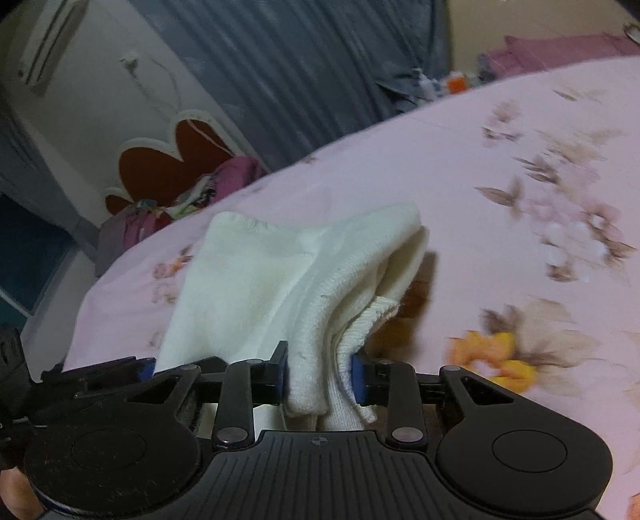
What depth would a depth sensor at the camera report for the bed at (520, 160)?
24.9 cm.

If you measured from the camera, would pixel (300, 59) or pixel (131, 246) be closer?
Pixel (300, 59).

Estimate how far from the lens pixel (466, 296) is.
21.4 cm.

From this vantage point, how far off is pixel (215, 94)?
128.5 cm.

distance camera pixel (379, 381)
9.2 cm.

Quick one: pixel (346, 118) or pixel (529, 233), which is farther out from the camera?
Pixel (346, 118).

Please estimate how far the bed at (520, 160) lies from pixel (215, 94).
153.0 cm.

